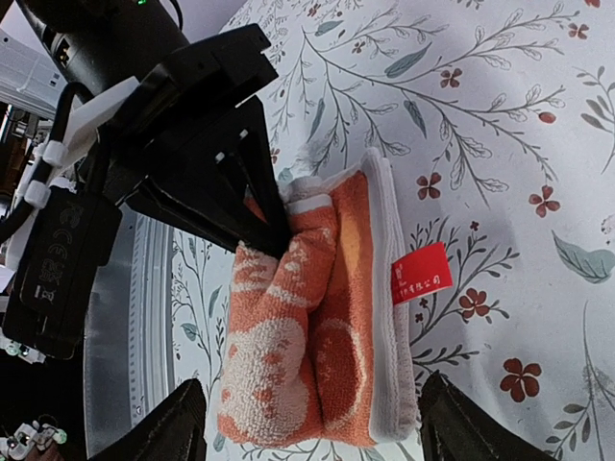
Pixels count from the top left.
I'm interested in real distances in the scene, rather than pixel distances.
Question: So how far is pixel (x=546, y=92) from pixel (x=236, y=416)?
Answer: Around 18.9 cm

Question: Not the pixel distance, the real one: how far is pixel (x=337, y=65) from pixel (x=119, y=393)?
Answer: Around 47.8 cm

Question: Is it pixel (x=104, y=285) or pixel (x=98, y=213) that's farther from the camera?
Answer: Pixel (x=104, y=285)

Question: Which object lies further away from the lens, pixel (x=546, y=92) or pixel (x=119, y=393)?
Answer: Pixel (x=119, y=393)

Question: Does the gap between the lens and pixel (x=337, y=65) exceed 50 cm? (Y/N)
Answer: N

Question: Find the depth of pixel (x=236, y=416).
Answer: Around 11.1 cm

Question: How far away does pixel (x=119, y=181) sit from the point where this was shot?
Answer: Around 12.4 cm

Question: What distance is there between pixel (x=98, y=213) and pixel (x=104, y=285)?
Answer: Around 59.0 cm

